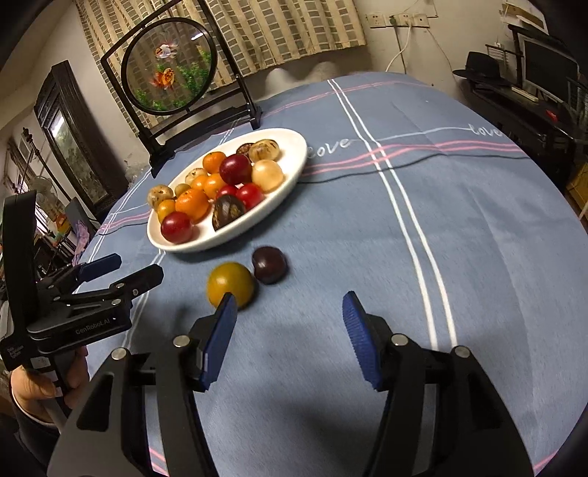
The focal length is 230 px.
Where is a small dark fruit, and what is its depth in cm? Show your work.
Pixel: (269, 265)
Edges: (267, 245), (274, 284)
Apparent span = √((274 − 267)² + (284 − 245)²) = 40 px
Actual span ≈ 3.3 cm
Depth = focal length × actual span / apparent span = 230 × 3.3 / 40 = 19.0 cm
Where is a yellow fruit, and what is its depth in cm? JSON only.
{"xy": [230, 284], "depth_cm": 16.2}
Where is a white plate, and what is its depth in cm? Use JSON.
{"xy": [290, 154], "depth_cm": 29.8}
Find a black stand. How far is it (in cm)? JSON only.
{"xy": [169, 70], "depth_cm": 40.8}
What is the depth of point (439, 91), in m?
0.341
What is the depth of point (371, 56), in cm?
79.5
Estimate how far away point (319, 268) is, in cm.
18.2
